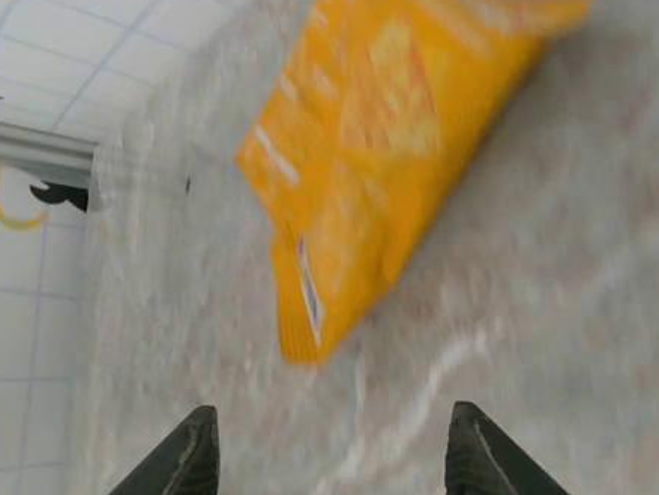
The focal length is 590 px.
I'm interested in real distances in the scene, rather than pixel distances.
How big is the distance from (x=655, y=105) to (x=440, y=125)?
5.3 centimetres

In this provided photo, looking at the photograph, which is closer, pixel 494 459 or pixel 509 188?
pixel 494 459

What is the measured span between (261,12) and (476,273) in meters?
0.217

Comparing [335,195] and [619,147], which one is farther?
[335,195]

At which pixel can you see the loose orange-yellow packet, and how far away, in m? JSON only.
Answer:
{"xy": [392, 146], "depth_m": 0.174}

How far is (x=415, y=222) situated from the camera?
0.587 ft

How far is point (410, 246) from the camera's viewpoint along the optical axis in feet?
0.607

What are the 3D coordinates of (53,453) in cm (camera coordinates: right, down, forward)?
(-28.3, 21.1, 60.4)

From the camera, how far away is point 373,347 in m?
0.215

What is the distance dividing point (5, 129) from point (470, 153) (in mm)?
567

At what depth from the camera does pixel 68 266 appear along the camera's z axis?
63.8 cm

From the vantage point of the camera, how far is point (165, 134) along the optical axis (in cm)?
42.8

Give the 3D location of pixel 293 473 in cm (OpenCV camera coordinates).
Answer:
(-1.5, 9.3, 24.5)

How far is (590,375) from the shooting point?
14.8cm

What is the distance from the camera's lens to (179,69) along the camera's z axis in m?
0.421

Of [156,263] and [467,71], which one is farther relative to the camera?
[156,263]

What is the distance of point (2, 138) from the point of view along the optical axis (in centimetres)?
58.9

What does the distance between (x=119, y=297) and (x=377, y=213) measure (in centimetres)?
33.8
